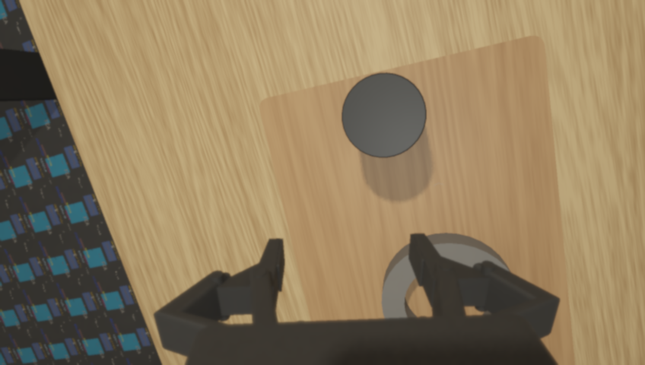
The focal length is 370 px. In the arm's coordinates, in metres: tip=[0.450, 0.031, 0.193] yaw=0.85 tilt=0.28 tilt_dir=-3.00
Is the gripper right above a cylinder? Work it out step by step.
Cylinder: at (384, 115)
Going straight down, the gripper lands at: (375, 167)
Offset right in the picture ≈ 0.011 m
Offset up in the picture ≈ 0.050 m
Picture right, in the arm's axes = (cos(yaw), sin(yaw)) = (cos(0.85), sin(0.85)) = (0.660, 0.751)
Picture up, in the arm's axes = (-sin(yaw), cos(yaw)) = (-0.751, 0.660)
Move = offset right * picture right + offset up * picture up = 0.011 * (0.660, 0.751) + 0.050 * (-0.751, 0.660) = (-0.030, 0.041) m
Goal = tip + move = (0.450, 0.031) + (-0.030, 0.041) = (0.420, 0.072) m
Length of the move = sqrt((-0.030)^2 + 0.041^2) = 0.051 m
Lined up (within 0.02 m)? 0.051 >= 0.02, so no
